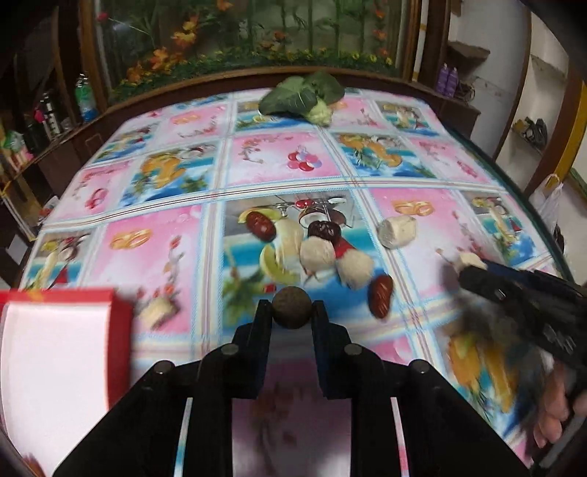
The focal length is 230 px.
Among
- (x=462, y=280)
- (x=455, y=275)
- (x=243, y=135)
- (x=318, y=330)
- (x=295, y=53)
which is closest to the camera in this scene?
(x=318, y=330)

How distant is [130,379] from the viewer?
0.326 ft

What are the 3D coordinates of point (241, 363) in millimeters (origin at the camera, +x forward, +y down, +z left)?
(75, 43, 18)

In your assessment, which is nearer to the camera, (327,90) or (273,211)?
(273,211)

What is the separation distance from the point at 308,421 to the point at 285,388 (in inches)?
0.92

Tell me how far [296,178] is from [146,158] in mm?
224

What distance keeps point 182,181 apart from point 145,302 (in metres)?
0.140

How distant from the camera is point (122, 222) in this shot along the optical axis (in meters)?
0.184

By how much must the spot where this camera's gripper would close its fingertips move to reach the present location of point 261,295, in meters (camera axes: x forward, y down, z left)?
(0.013, -0.004, 0.019)

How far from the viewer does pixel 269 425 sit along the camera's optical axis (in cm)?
9.4

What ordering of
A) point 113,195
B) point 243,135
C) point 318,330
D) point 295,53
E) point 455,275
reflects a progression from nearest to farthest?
1. point 318,330
2. point 455,275
3. point 113,195
4. point 243,135
5. point 295,53

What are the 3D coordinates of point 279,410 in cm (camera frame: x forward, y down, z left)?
(10.0, 8.8, 0.7)

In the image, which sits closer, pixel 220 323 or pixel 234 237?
pixel 220 323

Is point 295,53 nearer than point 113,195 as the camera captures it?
No

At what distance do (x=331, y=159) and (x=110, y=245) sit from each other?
0.824 feet

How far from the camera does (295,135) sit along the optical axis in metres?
0.281

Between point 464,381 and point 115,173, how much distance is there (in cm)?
44.5

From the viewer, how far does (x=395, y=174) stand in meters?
0.232

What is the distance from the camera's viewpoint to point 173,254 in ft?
0.530

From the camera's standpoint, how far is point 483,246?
0.561 feet

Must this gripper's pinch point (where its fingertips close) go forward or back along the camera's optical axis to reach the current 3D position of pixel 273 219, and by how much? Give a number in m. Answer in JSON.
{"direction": "forward", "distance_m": 0.052}

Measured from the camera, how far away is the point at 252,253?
163mm

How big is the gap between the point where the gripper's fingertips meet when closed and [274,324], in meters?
0.015

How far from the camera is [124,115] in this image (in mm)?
760

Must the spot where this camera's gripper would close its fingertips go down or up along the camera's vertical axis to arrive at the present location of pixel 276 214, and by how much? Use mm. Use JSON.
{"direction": "up", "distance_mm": 62}

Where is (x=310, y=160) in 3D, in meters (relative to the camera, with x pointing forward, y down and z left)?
(0.240, -0.097, -0.021)

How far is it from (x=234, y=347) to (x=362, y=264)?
3.72 inches
